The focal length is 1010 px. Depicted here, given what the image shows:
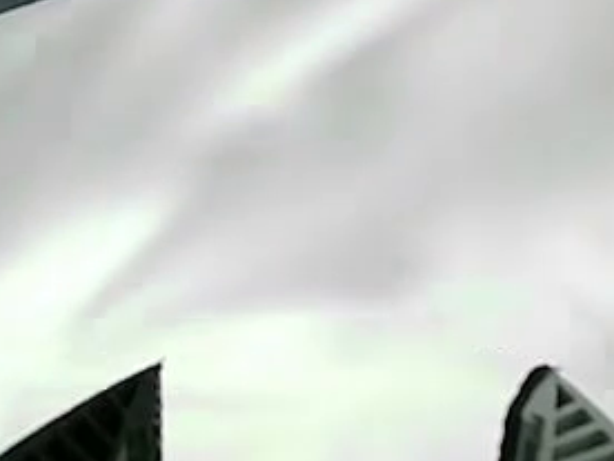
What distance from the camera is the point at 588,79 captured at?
0.182m

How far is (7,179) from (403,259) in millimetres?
75

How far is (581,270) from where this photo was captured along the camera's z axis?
195 mm

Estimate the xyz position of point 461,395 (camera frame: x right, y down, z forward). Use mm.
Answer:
(30, 32, 202)

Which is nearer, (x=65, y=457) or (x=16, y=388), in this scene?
(x=65, y=457)

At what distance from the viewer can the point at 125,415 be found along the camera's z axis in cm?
12.2

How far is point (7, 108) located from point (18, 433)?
6.5 centimetres

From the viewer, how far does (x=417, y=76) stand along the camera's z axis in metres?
0.179

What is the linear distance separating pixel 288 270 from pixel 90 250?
3.7cm

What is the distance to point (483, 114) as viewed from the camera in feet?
0.599

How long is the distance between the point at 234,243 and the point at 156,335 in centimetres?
2.4

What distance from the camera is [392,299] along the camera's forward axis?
19.4 centimetres

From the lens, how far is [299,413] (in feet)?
0.659

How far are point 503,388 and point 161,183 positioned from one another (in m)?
0.078

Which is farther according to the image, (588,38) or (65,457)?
(588,38)

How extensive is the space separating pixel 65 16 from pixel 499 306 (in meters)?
0.096

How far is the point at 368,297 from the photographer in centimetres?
19.3

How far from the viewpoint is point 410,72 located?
7.02 inches

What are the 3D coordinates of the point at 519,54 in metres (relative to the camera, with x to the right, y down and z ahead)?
(0.036, -0.030, 0.179)

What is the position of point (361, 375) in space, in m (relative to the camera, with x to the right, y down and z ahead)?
(0.010, 0.028, 0.199)

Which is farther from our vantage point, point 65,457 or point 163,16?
point 163,16
